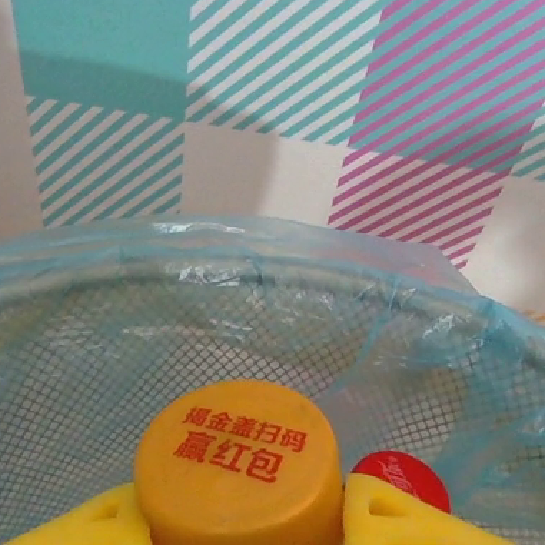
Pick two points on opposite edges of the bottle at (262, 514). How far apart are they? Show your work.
Real size ≈ 2.6 cm
Endpoints: (143, 514), (341, 514)
Size in the image = 341 - 143 = 198 px
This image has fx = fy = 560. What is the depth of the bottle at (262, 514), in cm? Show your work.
Depth = focal length × real size / size in the image = 560 × 2.6 / 198 = 7.4 cm
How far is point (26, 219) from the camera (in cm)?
35.5
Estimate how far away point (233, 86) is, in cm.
28.3
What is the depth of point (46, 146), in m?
0.32
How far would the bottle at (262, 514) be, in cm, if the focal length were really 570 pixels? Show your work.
Depth = focal length × real size / size in the image = 570 × 2.6 / 198 = 7.5 cm
